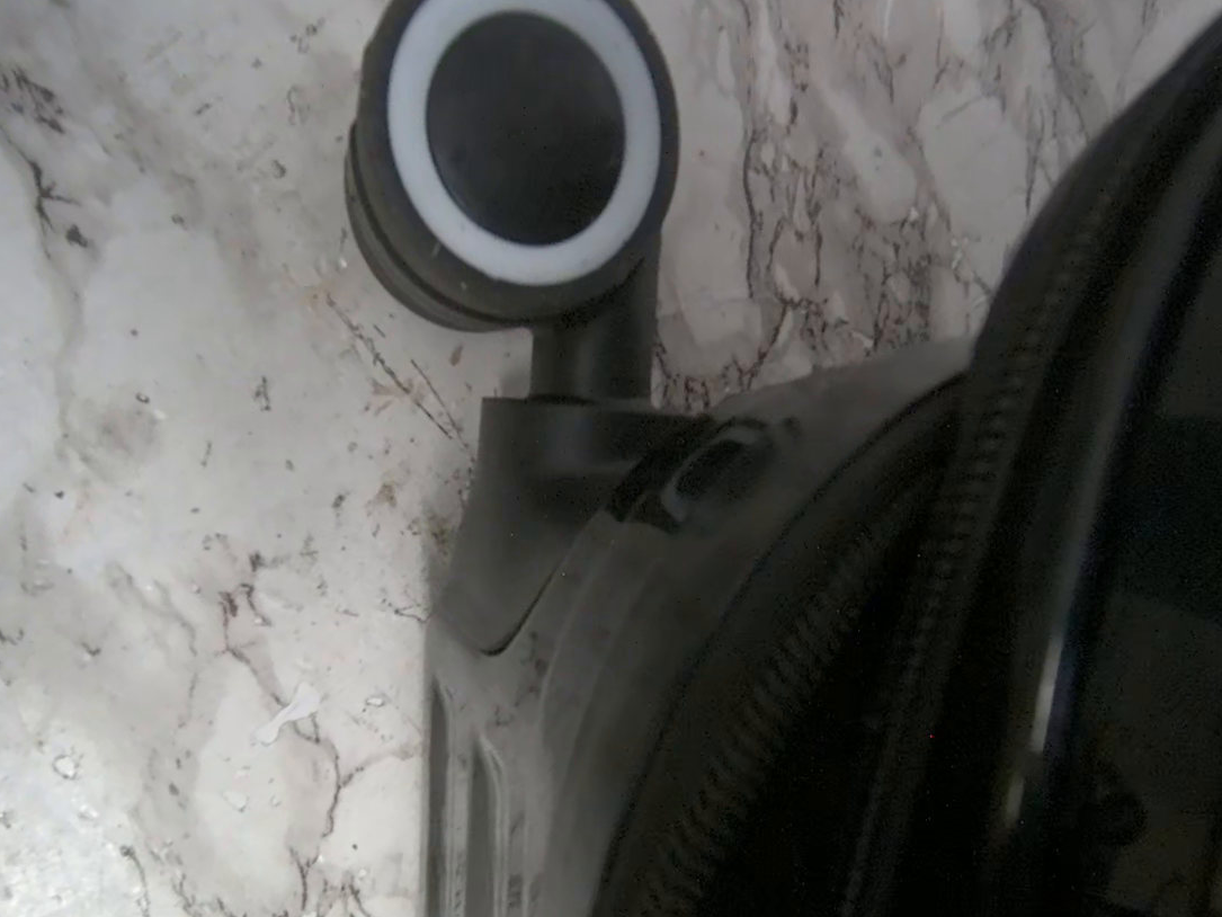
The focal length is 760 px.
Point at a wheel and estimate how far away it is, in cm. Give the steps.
Pixel: (511, 158)
Edges: (358, 110), (677, 162)
Size in the image = √((677 - 358)² + (162 - 110)²) = 323 px
Real size ≈ 5.3 cm
Distance from the camera = focal length · real size / size in the image = 760 · 5.3 / 323 = 12.5 cm
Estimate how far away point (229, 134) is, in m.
0.144
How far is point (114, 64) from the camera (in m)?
0.135
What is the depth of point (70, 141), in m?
0.134
